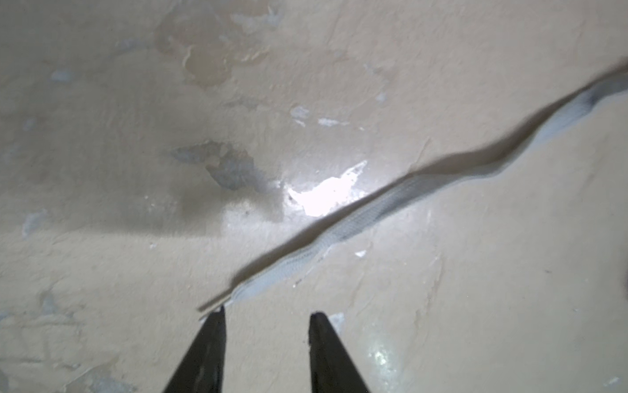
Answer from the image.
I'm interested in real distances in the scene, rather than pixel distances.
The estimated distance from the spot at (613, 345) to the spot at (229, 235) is 0.255 meters.
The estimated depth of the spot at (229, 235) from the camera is 0.117 meters.
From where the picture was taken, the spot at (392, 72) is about 0.105 meters away.
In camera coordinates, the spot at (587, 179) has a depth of 0.155 meters.
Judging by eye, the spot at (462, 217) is 0.146 meters from the camera.
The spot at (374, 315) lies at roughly 0.161 meters from the camera.
